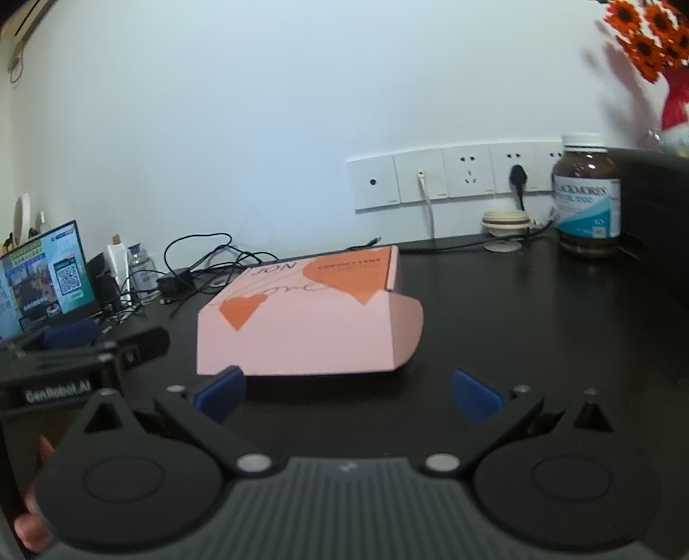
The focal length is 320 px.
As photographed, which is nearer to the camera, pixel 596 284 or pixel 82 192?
pixel 596 284

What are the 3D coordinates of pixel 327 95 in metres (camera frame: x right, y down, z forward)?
(-0.035, -0.356, 0.495)

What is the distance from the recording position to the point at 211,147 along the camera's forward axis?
1.892 feet

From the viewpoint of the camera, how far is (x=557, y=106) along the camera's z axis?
40.4 cm

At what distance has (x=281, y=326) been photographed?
24.3 cm

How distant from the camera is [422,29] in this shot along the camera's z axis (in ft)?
1.335

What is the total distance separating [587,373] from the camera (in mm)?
174

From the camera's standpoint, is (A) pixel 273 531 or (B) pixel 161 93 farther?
(B) pixel 161 93

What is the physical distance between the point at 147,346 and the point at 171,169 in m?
0.625

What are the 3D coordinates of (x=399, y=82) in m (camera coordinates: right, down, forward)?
(0.092, -0.364, 0.461)

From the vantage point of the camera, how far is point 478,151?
475 mm

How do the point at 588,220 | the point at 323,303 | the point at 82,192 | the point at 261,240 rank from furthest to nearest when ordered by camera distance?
1. the point at 82,192
2. the point at 261,240
3. the point at 588,220
4. the point at 323,303

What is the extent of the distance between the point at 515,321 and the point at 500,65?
462 mm

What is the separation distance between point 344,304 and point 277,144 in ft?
1.474

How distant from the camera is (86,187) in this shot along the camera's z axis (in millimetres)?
691

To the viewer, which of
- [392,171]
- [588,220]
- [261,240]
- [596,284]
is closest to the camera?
[596,284]

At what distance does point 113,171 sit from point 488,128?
0.902 metres

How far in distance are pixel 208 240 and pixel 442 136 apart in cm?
52.8

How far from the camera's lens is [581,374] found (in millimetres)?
175

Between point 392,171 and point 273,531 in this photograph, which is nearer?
point 273,531

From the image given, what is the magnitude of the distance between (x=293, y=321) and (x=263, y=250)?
0.437m

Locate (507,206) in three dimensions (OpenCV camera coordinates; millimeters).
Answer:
(285, -154, 501)

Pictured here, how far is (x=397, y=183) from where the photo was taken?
20.93 inches
